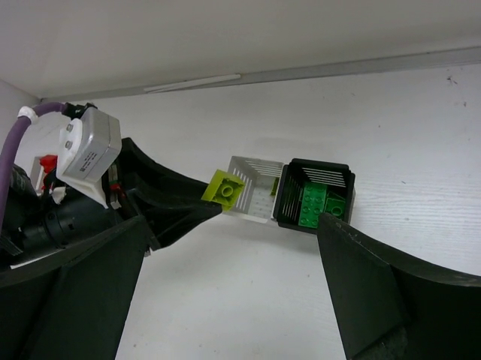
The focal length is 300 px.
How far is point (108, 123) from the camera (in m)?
0.218
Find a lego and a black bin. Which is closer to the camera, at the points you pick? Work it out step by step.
Lego: pixel (224, 189), depth ≈ 32.4 cm
Black bin: pixel (306, 178), depth ≈ 41.2 cm
Compare the depths: 32.4 < 41.2
Answer: lego
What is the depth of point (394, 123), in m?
0.432
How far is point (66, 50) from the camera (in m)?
0.595
